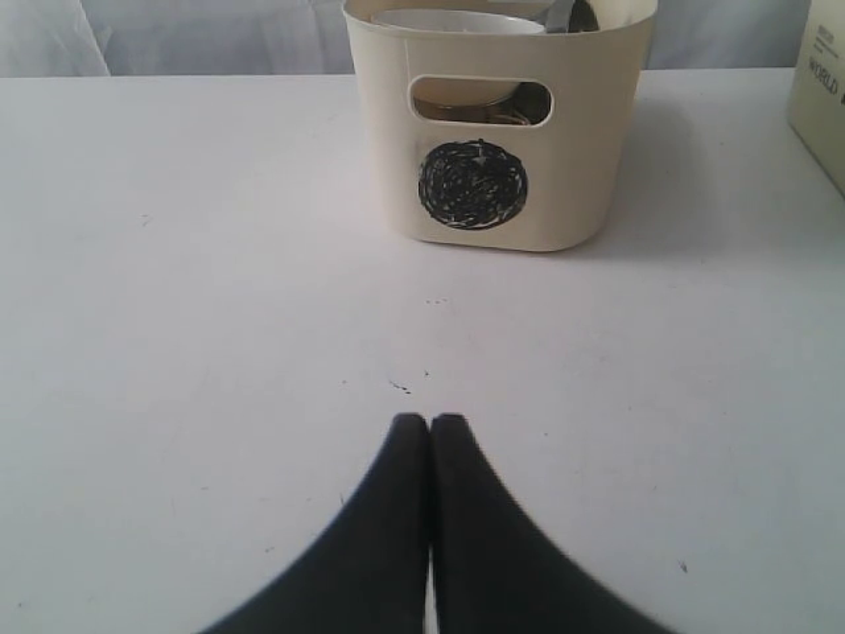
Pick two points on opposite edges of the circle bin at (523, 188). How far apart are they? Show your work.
Real span ~ 15.2 cm
Opposite edges: (366, 125), (627, 125)
Span in pixels = 627 - 366 = 261 px
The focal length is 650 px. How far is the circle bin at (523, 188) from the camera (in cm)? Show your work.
Depth = focal length * real span / span in pixels = 650 * 15.2 / 261 = 37.9 cm
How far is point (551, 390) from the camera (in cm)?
32.8
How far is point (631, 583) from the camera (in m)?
0.251
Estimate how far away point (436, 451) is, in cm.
10.0
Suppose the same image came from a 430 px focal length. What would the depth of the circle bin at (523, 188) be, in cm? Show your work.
Depth = focal length * real span / span in pixels = 430 * 15.2 / 261 = 25.0 cm
